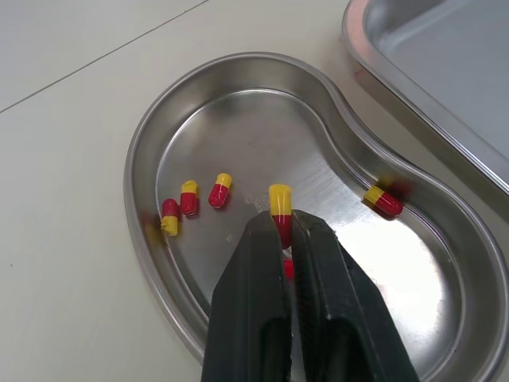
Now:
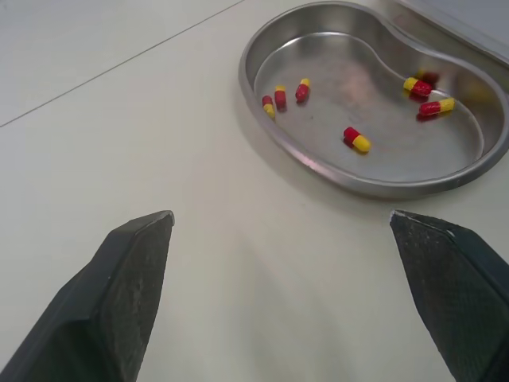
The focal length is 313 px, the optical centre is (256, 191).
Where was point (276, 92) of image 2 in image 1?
[182, 195]
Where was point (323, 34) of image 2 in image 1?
[255, 92]
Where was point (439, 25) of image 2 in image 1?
[414, 110]
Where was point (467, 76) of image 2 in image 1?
[450, 206]
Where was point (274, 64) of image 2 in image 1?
[187, 141]
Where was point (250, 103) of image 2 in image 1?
[132, 232]
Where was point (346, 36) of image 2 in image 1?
[287, 96]
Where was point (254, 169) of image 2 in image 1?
[144, 322]
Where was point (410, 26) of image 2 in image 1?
[377, 92]
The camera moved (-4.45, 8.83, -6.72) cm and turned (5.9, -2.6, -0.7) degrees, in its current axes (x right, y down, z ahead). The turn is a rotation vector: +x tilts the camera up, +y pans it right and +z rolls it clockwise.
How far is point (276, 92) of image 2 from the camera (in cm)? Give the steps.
Same point in image 1: (182, 195)
Lens distortion: small
Corrected for the turn = (182, 195) rotated by (-5.9, 2.6, 0.7) degrees = (196, 226)
Parallax in y = 226 - 92 = 134 px
Pixels from centre = 226 - 191 = 35 px
Depth = (focal length * move down - pixels from centre * move ahead) / parallax = (313 * 8.83 - 35 * (-6.72)) / 134 = (2763.79 - (-235.2)) / 134 = 2998.99 / 134 = 22.4 cm
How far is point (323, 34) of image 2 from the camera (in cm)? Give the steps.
Same point in image 1: (255, 92)
Lens distortion: small
Corrected for the turn = (255, 92) rotated by (-5.9, 2.6, 0.7) degrees = (270, 126)
Parallax in y = 126 - 34 = 92 px
Pixels from centre = 126 - 191 = -65 px
Depth = (focal length * move down - pixels from centre * move ahead) / parallax = (313 * 8.83 - (-65) * (-6.72)) / 92 = (2763.79 - 436.8) / 92 = 2326.99 / 92 = 25.3 cm
